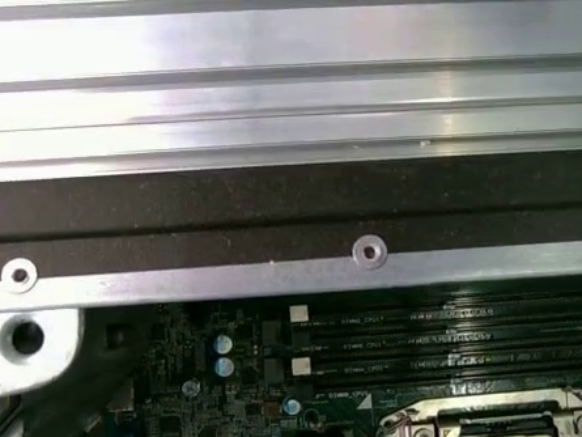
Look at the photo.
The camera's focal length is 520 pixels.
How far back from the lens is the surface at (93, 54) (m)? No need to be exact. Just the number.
0.26

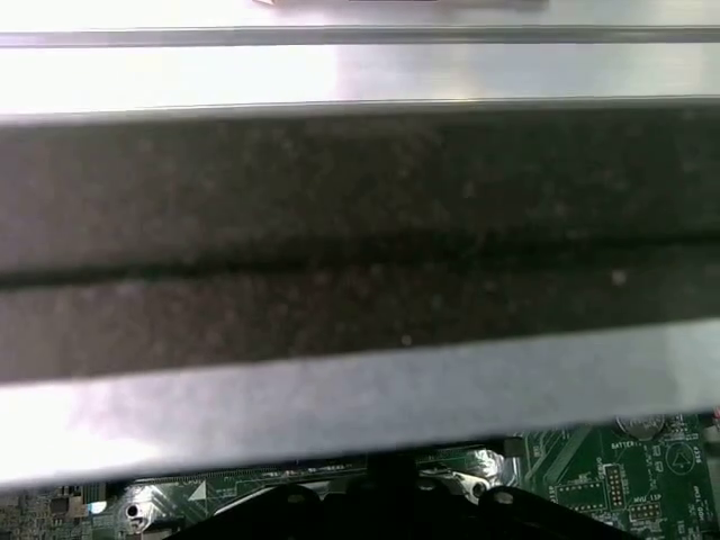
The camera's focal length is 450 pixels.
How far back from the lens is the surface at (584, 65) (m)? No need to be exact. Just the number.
0.23

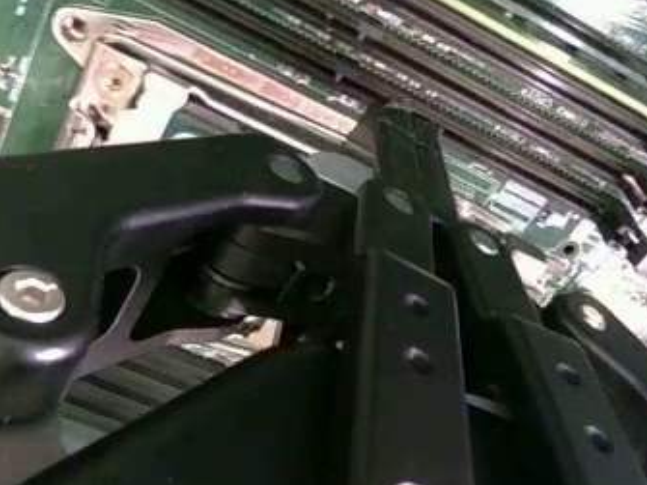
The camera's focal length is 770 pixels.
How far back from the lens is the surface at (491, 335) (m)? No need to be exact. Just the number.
0.10

